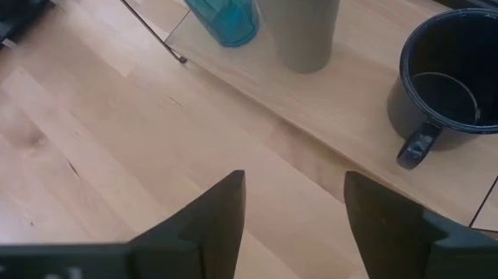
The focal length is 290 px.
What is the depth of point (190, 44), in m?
0.369
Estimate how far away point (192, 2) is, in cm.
28.6
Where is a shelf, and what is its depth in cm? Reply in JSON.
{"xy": [345, 103], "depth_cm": 30.9}
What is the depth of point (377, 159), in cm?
28.6
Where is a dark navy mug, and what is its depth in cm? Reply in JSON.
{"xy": [471, 71], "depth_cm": 27.5}
